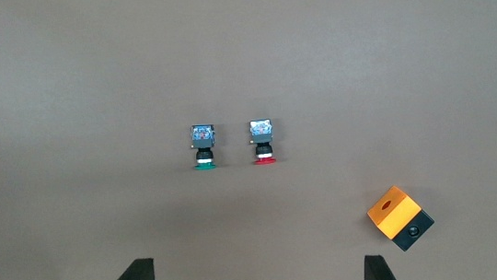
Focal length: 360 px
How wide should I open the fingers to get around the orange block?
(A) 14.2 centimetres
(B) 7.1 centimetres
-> (B)
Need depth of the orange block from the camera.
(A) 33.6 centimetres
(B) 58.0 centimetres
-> (B)
